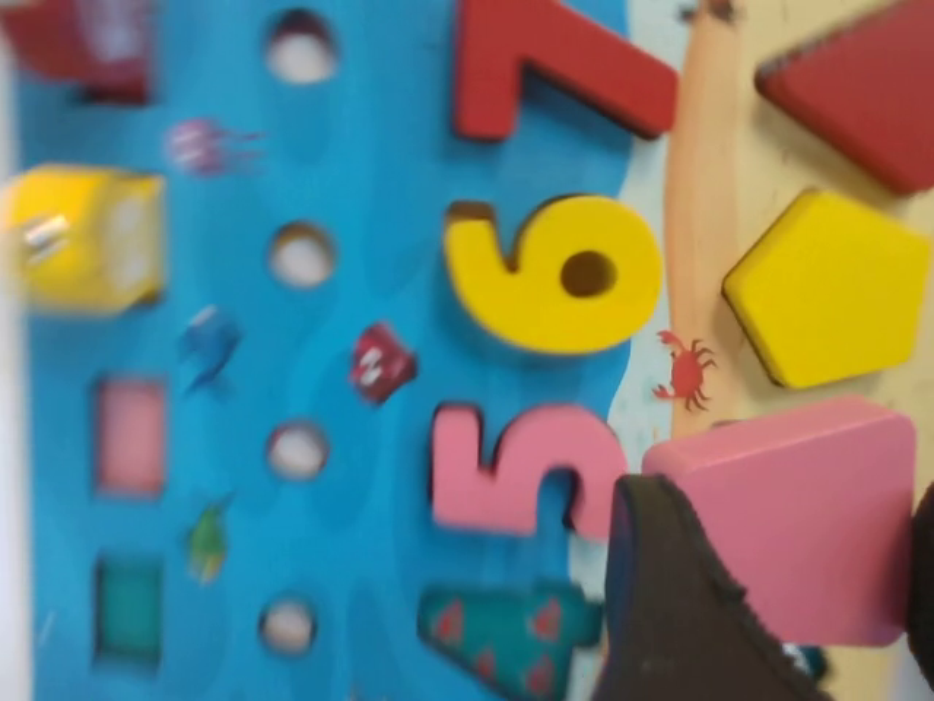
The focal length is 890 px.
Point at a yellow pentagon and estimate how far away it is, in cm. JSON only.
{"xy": [826, 286], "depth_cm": 16.0}
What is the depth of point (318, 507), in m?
0.177
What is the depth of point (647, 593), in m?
0.082
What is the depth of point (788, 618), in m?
0.117
